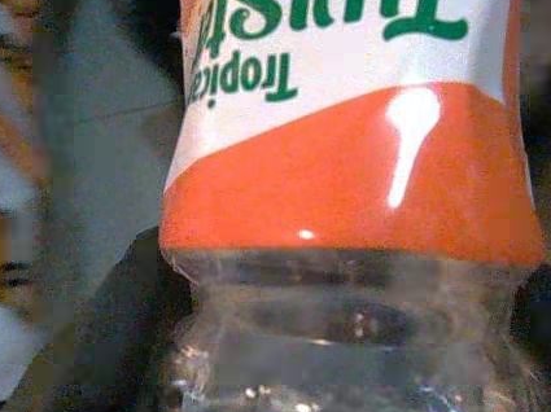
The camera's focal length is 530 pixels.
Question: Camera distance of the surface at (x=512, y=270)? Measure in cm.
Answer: 6.3 cm.

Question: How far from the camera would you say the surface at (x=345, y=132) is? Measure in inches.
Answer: 2.4 in.

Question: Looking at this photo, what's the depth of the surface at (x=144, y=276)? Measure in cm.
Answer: 7.2 cm.

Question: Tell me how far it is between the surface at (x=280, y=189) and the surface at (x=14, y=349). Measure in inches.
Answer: 13.6 in.

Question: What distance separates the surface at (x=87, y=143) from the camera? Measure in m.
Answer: 0.884 m.

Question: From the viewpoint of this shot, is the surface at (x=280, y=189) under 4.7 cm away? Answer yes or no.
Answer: No.

